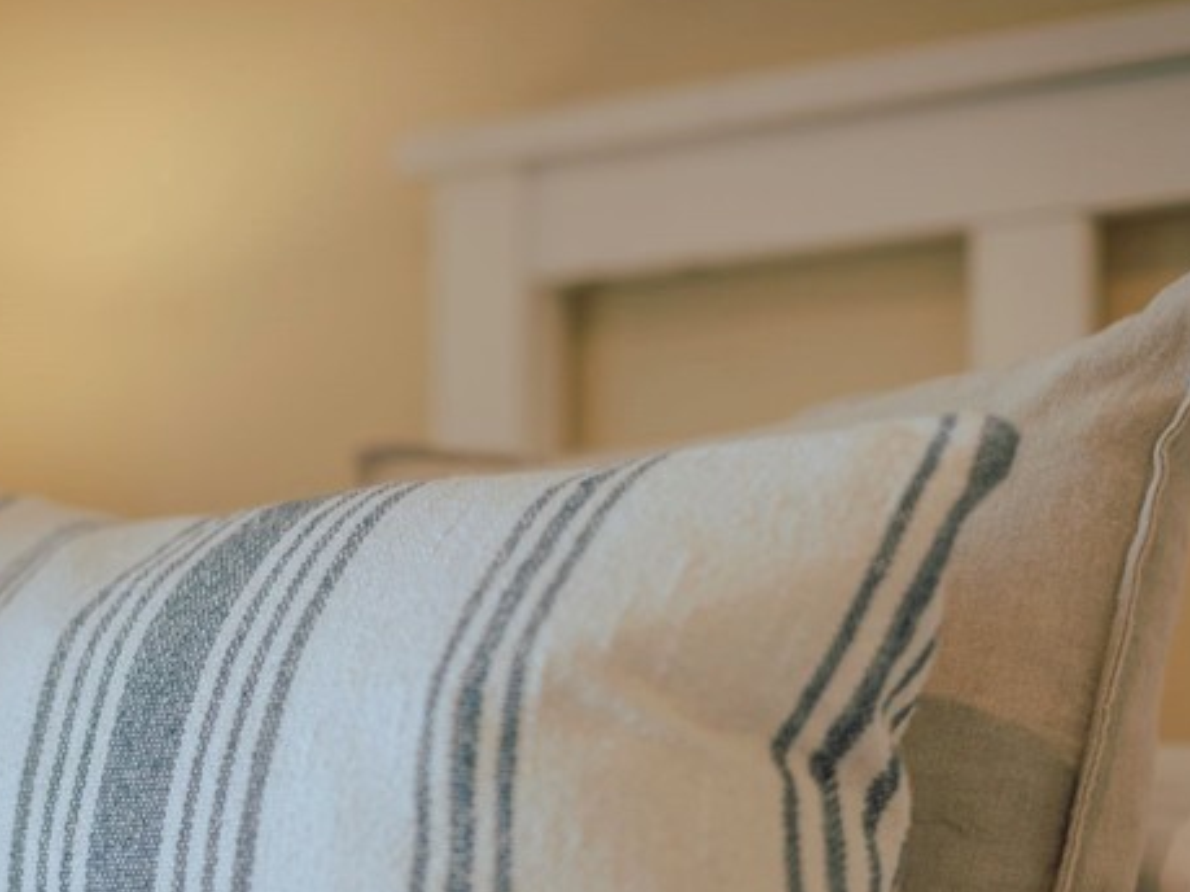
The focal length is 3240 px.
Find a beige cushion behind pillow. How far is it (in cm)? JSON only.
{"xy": [1040, 745], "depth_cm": 144.0}
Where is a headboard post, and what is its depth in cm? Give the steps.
Position in the image: (493, 322)
Edge pixels: (478, 172), (504, 452)
Apparent size = √((504 - 478)² + (452 - 172)²) = 281 px
True size ≈ 18.8 cm
Distance from the camera = focal length × true size / apparent size = 3240 × 18.8 / 281 = 216.8 cm
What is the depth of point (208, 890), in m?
1.36
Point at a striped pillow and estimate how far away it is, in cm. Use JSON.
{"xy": [442, 799], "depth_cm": 131.5}
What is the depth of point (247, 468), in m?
2.38
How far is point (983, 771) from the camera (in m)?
1.44
